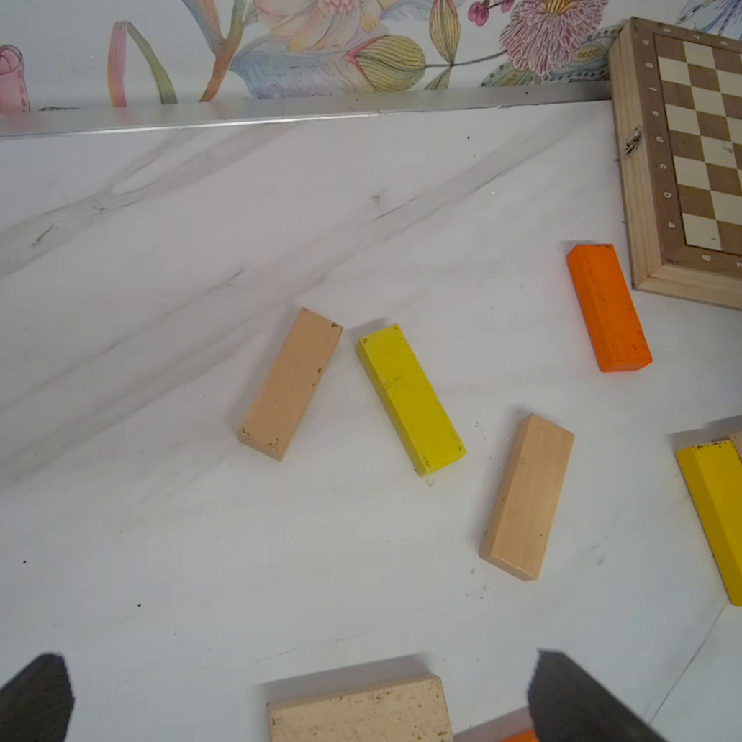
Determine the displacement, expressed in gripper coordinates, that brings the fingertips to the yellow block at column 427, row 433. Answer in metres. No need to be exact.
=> It's 0.07 m right, 0.05 m down and 0.19 m forward in the gripper's frame.
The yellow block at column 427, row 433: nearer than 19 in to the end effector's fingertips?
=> Yes
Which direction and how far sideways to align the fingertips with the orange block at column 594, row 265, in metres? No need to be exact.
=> Maybe 0.20 m right.
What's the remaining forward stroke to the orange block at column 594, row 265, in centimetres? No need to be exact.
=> 28 cm forward.
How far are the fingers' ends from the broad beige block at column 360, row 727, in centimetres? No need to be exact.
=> It's 17 cm.
